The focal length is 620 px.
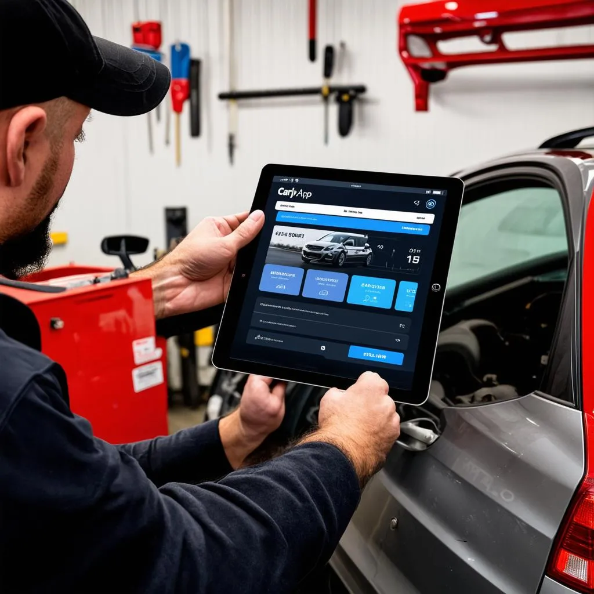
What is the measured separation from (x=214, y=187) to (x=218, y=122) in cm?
37

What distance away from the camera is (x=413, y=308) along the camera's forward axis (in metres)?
1.06

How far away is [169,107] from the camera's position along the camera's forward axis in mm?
3686

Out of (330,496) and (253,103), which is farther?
(253,103)

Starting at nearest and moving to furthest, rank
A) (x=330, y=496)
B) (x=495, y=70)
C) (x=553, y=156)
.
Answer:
(x=330, y=496)
(x=553, y=156)
(x=495, y=70)

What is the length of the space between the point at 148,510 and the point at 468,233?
8.30ft

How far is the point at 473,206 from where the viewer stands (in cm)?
214

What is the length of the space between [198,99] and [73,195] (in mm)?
1082

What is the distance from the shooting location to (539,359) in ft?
5.57

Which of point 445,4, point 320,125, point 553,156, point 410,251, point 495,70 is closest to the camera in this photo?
point 410,251

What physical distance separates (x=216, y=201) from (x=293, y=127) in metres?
0.66

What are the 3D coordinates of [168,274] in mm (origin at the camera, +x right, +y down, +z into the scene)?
(-320, -57, 1543)

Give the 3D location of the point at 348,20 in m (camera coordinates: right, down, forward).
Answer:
(0.26, -1.38, 3.08)

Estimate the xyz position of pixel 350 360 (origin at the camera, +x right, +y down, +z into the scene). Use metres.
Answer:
(0.09, 0.11, 1.08)

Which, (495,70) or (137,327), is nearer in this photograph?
(137,327)

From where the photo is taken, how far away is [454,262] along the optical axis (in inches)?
115

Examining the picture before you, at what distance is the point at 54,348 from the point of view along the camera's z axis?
190 cm

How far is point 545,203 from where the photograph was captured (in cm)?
260

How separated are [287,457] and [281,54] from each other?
2.88 metres

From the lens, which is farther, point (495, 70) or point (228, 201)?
point (228, 201)

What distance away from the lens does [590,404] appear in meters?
0.96

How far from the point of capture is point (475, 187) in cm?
166

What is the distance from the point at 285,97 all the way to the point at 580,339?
264cm
